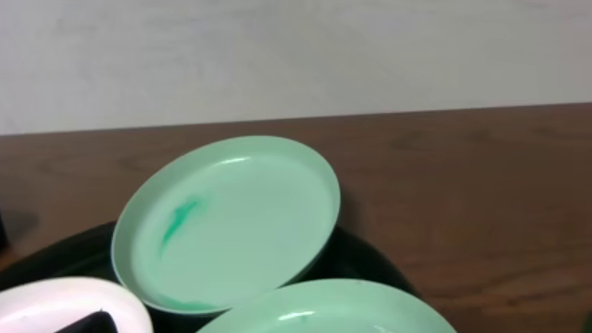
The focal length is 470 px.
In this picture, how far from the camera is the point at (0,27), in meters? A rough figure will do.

about 0.65m

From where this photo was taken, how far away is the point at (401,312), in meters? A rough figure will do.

about 0.27m

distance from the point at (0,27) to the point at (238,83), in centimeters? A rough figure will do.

about 32cm

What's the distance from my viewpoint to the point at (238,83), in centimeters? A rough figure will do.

about 62cm

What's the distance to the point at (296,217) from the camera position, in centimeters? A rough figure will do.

about 38cm

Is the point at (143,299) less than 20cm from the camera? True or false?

false

